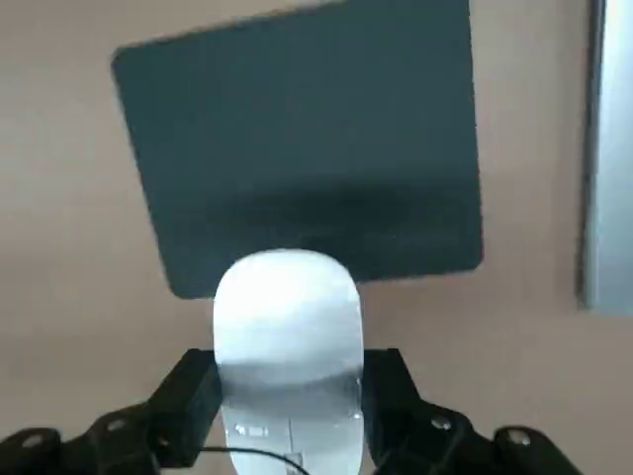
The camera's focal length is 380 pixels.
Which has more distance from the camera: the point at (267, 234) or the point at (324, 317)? point at (267, 234)
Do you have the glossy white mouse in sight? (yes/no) yes
